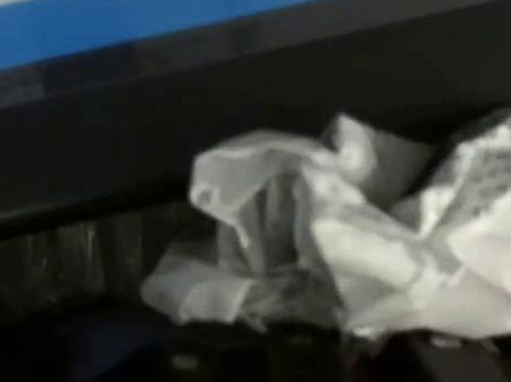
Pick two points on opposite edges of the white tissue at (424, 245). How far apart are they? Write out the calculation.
Physical span ≈ 3.1 cm
Endpoints: (420, 144), (428, 328)
Span in pixels = √((428 − 420)² + (328 − 144)²) = 184 px
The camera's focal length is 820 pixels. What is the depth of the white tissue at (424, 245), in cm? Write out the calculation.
Depth = focal length × physical span ÷ span in pixels = 820 × 3.1 ÷ 184 = 13.8 cm
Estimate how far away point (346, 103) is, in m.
0.131
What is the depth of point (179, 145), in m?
0.130
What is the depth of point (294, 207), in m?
0.133
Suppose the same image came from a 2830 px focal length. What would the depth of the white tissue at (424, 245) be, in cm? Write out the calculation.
Depth = focal length × physical span ÷ span in pixels = 2830 × 3.1 ÷ 184 = 47.7 cm
